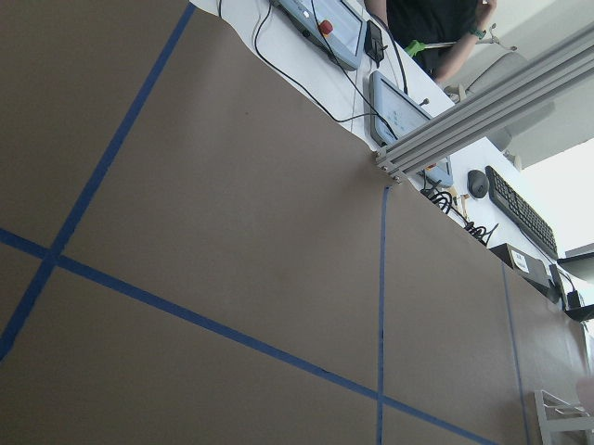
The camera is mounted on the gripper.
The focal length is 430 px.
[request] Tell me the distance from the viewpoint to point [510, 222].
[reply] ~1.377 metres
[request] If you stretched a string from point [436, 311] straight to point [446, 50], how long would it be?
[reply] ~1.417 metres
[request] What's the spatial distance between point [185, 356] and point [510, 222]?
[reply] ~1.269 metres
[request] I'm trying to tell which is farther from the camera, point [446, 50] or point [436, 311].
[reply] point [446, 50]
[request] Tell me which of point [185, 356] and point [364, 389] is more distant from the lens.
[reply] point [364, 389]
